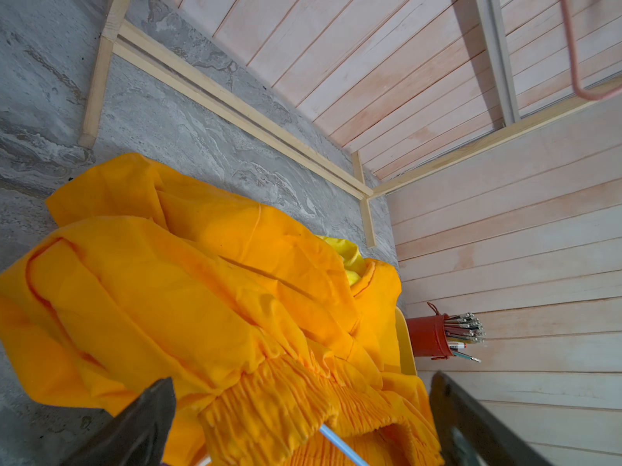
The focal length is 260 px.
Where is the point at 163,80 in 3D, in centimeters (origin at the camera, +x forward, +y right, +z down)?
(34.3, -19.6, -18.9)

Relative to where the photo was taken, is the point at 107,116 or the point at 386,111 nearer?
the point at 107,116

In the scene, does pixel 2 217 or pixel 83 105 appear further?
pixel 83 105

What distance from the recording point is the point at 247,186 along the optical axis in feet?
1.36

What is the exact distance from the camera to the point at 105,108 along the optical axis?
0.28 meters

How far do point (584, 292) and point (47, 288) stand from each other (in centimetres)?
91.2

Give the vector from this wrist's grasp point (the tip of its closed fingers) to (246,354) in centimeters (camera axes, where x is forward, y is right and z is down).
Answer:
(5.9, -3.5, 1.6)

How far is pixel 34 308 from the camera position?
0.463ft

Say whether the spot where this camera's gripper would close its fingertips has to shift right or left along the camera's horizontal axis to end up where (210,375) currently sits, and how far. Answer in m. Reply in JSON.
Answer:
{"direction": "left", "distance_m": 0.052}

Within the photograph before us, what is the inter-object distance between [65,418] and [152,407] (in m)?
0.21

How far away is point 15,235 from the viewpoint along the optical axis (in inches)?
8.04

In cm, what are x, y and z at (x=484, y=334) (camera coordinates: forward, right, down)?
(71.2, 46.3, 25.6)

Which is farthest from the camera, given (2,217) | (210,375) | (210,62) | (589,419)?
(589,419)

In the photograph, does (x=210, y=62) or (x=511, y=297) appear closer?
(x=210, y=62)

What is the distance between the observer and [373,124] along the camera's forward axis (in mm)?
714

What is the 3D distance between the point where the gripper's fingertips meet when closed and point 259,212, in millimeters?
160

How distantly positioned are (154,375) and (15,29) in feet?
1.12

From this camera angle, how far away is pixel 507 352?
676 millimetres

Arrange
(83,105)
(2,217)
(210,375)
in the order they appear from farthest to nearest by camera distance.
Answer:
(83,105), (2,217), (210,375)

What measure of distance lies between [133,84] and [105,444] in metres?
0.38

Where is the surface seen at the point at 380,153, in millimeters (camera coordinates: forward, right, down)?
(819, 212, -227)

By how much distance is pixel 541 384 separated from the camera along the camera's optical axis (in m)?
0.63

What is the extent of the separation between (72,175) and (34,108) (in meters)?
0.06

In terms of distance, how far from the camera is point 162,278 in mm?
150

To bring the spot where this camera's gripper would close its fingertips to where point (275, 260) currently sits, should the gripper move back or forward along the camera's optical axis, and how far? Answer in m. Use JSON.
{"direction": "forward", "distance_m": 0.142}

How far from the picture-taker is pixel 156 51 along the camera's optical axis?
0.31 m

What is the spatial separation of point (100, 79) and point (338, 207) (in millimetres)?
460
